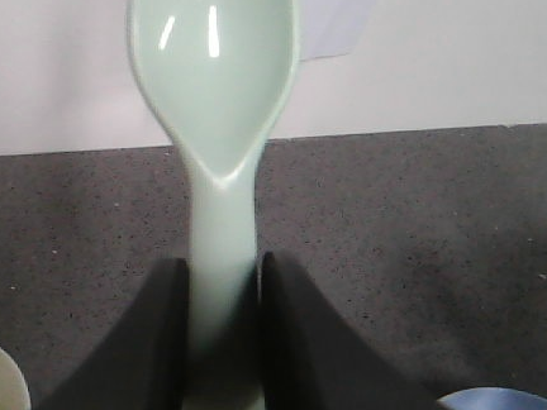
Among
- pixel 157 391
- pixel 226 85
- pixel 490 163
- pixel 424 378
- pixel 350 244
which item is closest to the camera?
pixel 157 391

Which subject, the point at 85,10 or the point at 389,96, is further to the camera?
the point at 389,96

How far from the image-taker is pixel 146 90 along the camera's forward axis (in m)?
0.119

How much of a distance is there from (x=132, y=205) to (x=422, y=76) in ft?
1.035

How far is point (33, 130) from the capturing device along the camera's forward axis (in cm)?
53.1

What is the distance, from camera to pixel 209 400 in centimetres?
10.8

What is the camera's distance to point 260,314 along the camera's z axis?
0.369 feet

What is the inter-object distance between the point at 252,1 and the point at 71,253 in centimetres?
41.3

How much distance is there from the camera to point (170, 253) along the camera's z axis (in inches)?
20.59

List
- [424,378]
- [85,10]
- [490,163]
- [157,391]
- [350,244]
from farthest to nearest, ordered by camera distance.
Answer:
1. [490,163]
2. [350,244]
3. [424,378]
4. [85,10]
5. [157,391]

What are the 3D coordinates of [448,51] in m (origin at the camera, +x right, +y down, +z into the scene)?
(0.171, -0.151, 0.613)

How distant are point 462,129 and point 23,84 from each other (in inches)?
18.75

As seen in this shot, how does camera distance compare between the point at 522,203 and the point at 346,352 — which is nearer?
the point at 346,352

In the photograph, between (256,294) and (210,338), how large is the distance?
0.037 ft

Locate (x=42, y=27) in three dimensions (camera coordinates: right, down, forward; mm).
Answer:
(-175, -135, 452)

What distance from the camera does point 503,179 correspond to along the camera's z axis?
0.683 m

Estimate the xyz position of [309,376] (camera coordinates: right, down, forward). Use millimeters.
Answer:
(4, 21, 80)

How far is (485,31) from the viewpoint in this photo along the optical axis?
606 millimetres

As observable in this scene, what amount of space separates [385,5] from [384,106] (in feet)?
0.438

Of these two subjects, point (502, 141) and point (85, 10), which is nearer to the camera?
point (85, 10)

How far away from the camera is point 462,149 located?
2.285ft

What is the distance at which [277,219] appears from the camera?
1.882ft

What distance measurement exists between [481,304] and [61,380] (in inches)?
13.94
